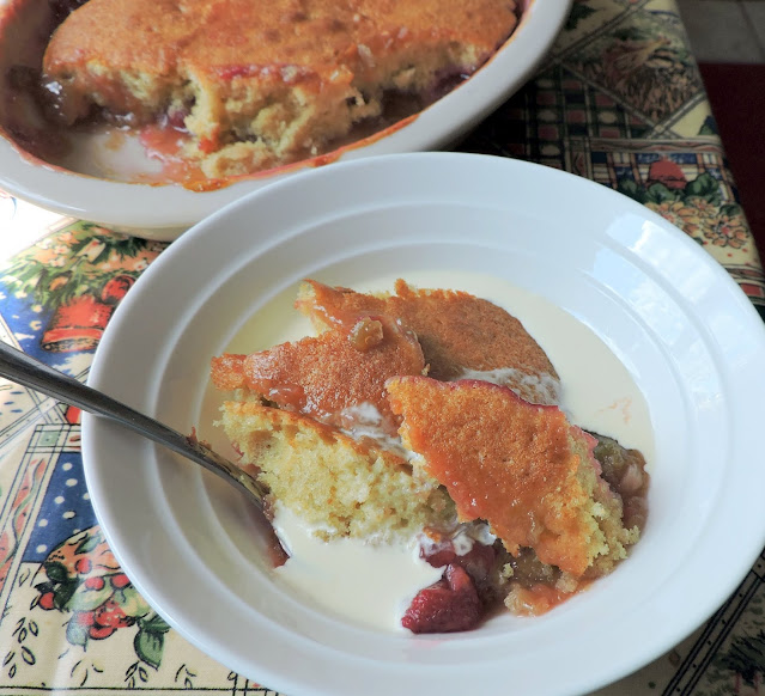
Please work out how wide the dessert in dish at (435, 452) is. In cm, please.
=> 9.0 cm
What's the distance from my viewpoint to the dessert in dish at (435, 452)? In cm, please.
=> 29.4 cm
